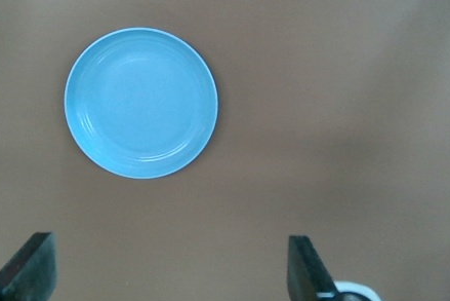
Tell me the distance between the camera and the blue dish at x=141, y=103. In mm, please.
537 millimetres.
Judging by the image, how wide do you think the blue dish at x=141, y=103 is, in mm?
202 millimetres.
